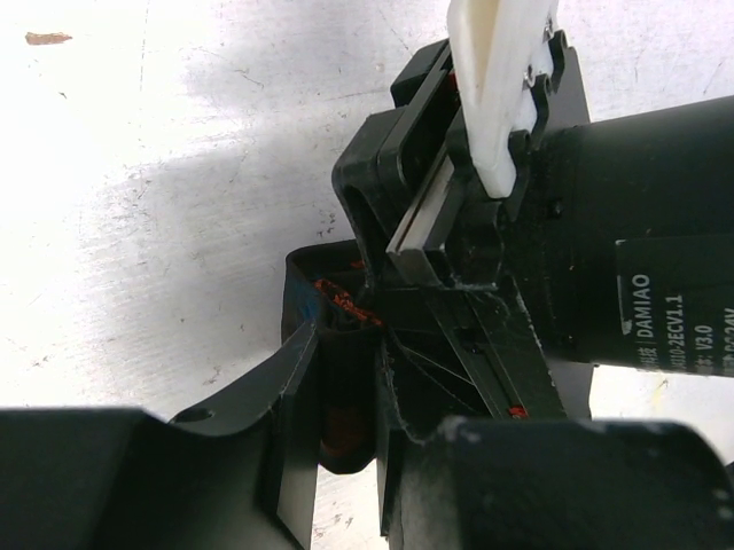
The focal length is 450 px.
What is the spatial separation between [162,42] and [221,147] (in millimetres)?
39

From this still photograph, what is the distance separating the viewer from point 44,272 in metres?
0.156

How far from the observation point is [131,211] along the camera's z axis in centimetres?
16.2

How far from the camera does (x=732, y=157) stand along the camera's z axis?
77 millimetres

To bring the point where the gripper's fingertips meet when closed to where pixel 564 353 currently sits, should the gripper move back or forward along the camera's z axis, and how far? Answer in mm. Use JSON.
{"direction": "back", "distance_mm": 46}

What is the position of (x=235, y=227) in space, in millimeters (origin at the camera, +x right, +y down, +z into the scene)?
(-51, -21, 177)

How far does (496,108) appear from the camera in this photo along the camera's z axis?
0.078 meters

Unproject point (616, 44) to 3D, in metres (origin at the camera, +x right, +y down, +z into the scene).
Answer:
(0.128, -0.120, 0.227)

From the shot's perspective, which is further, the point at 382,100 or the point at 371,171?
the point at 382,100

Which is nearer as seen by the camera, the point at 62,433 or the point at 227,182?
the point at 62,433

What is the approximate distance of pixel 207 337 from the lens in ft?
0.598

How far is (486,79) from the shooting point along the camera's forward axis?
0.077m

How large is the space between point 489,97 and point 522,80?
0.052 feet

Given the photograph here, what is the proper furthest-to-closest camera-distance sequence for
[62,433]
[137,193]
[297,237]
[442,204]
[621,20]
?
1. [621,20]
2. [297,237]
3. [137,193]
4. [442,204]
5. [62,433]

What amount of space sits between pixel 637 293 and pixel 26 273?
0.599 ft

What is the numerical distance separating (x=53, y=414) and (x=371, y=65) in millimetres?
180

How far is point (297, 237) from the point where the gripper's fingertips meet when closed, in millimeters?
56

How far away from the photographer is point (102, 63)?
0.149 m

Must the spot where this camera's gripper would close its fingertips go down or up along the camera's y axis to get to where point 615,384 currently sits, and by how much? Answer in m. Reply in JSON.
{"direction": "down", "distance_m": 0.050}

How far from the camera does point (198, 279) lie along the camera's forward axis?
6.93 inches

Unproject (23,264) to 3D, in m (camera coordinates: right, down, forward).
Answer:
(-0.117, -0.006, 0.153)

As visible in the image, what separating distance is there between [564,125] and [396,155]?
0.046 metres

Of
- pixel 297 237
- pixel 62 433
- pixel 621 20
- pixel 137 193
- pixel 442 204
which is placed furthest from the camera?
pixel 621 20

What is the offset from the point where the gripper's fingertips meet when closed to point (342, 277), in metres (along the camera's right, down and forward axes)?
(-0.003, -0.018, 0.014)

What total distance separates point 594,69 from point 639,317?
188mm

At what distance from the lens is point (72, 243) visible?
0.157 meters
